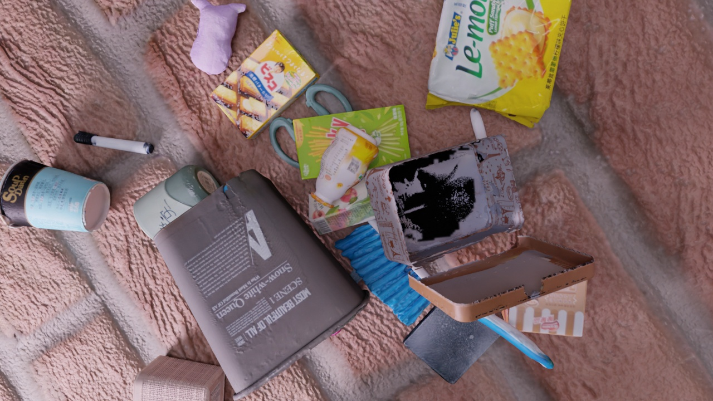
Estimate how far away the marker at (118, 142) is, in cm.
79.6
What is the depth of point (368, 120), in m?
0.704
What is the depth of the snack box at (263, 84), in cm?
74.2
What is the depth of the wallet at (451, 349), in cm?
73.9
